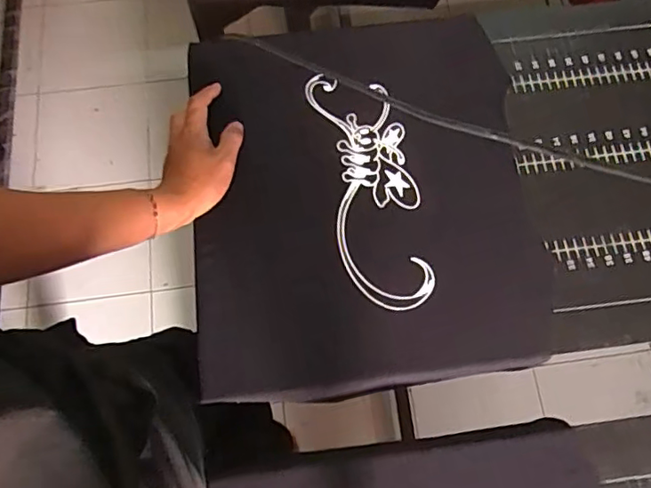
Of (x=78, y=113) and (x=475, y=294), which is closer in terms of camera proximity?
(x=475, y=294)

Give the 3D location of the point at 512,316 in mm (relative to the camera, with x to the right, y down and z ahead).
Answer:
(187, 71, 553)

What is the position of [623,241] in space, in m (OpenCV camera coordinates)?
(0.310, -0.003, 0.565)

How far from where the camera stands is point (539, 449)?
520 millimetres

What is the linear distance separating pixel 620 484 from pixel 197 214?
47.4 centimetres

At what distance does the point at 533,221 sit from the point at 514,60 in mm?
207

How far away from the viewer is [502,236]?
57.6 cm

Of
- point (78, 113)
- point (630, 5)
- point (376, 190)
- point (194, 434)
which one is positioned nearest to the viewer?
point (194, 434)

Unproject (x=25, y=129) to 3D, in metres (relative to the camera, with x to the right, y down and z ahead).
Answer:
(-0.960, -0.371, 1.793)

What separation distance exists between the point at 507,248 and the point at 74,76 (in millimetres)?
1684

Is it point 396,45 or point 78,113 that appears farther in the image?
point 78,113

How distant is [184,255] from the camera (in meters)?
1.514

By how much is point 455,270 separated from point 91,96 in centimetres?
159.1

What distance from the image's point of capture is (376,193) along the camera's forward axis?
59.6 cm

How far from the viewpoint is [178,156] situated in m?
0.562

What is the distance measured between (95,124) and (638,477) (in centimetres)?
170.7

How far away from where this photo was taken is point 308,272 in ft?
1.881

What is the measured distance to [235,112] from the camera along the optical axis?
625mm

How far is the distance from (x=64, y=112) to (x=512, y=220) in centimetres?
164.1

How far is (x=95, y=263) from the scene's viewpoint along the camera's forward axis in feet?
4.902

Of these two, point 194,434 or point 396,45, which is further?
point 396,45

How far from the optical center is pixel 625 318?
55.0 cm

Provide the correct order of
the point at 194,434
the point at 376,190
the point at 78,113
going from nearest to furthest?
the point at 194,434 < the point at 376,190 < the point at 78,113
